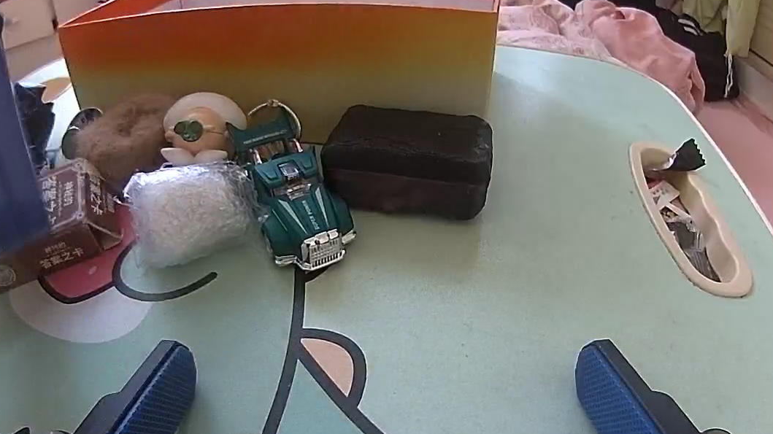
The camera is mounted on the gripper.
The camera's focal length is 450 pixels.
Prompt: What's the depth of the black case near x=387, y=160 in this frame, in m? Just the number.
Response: 0.160

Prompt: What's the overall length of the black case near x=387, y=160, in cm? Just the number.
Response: 6.2

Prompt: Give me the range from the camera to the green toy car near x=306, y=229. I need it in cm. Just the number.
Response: 14.2

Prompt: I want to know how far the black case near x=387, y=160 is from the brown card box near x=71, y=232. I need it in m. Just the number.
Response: 0.120

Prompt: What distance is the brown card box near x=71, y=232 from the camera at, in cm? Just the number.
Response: 13.4

